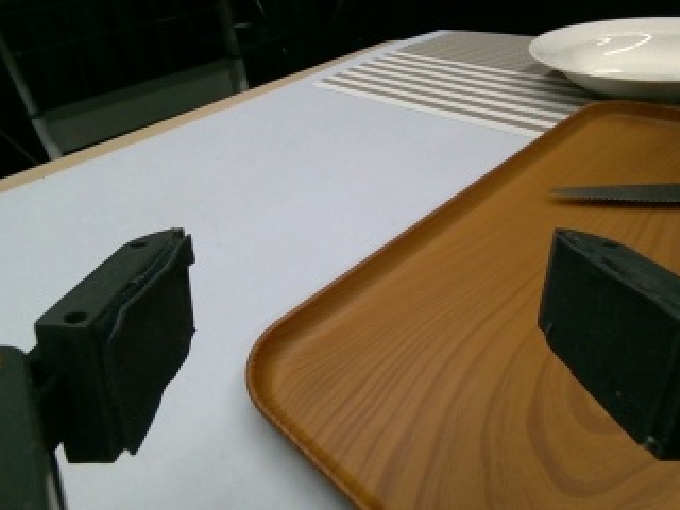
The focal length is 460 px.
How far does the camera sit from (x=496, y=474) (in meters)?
0.156

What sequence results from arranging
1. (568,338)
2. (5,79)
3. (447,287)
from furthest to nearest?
(5,79), (447,287), (568,338)

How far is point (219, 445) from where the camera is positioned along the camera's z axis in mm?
183

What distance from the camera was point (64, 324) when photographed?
0.067 m

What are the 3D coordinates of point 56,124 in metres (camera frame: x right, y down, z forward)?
(-0.954, -0.440, 1.534)

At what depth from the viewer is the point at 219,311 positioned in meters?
0.246

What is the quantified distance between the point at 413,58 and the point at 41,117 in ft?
4.615

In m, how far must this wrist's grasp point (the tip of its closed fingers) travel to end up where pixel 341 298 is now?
0.121

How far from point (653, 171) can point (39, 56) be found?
174.8cm

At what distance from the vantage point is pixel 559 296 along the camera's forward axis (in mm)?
99

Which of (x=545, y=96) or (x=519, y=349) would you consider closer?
(x=519, y=349)

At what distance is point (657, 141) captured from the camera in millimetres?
333

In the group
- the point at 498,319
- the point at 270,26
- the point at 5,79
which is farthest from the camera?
the point at 270,26

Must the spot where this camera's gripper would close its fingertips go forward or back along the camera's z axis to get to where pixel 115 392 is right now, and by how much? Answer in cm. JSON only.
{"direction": "back", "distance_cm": 4.1}

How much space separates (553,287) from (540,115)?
1.146 feet

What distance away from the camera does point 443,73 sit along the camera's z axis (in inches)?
20.72

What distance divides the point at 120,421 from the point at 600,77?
16.78 inches

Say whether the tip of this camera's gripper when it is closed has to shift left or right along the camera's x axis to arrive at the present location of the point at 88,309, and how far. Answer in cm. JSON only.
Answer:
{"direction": "left", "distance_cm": 4.8}

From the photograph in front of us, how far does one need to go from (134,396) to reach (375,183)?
0.914 ft

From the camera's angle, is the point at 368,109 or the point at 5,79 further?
the point at 5,79

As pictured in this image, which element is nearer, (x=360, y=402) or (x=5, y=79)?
(x=360, y=402)

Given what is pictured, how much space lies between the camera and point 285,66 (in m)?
2.004

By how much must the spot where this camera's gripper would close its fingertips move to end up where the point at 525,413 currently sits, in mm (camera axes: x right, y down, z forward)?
(61, 57, 61)

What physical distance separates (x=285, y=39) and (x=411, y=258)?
1.940 meters

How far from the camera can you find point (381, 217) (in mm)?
301

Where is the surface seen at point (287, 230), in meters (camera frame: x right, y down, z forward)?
(-0.034, -0.016, 0.301)

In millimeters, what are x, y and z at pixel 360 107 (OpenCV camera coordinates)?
(20, -149, 465)
